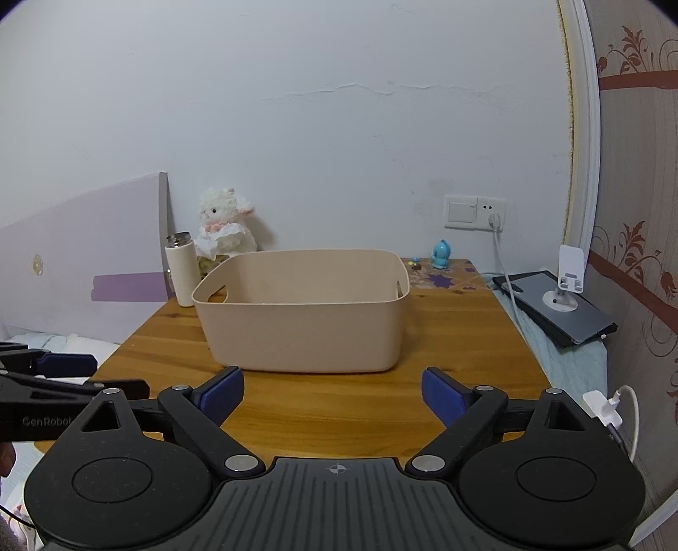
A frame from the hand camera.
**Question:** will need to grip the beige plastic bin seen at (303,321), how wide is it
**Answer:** 26.8 cm

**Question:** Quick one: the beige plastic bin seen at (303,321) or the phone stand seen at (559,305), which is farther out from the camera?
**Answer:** the phone stand

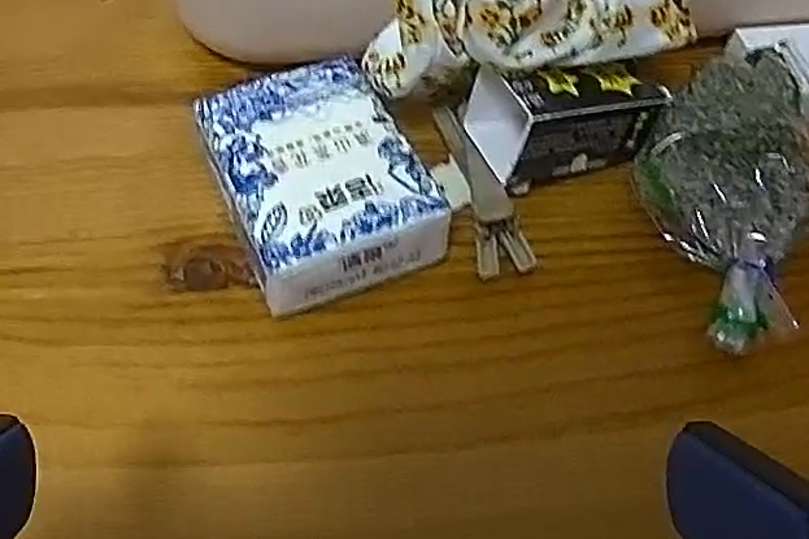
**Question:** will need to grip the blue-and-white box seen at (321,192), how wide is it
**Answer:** 4.8 cm

